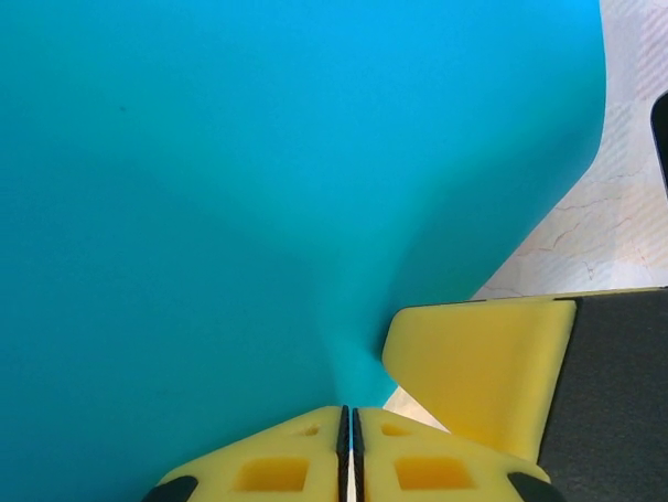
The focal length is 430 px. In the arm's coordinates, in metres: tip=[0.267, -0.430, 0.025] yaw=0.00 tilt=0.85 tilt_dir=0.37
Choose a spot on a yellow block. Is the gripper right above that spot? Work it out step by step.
Yellow block: at (478, 363)
Spot straight below the gripper: (334, 422)
Error right in the picture ~ 0.011 m
Error up in the picture ~ 0.018 m
Picture right, in the arm's axes = (cos(yaw), sin(yaw)) = (cos(0.00), sin(0.00)) = (1.000, 0.000)
Picture up, in the arm's axes = (-sin(yaw), cos(yaw)) = (0.000, 1.000)
Move = error right * picture right + error up * picture up = 0.011 * (1.000, 0.000) + 0.018 * (0.000, 1.000) = (0.011, 0.018) m
Target = tip + move = (0.267, -0.430) + (0.011, 0.018) = (0.278, -0.412) m
Distance to move = sqrt(0.011**2 + 0.018**2) = 0.021 m
Lined up (within 0.02 m)? 0.021 >= 0.02, so no
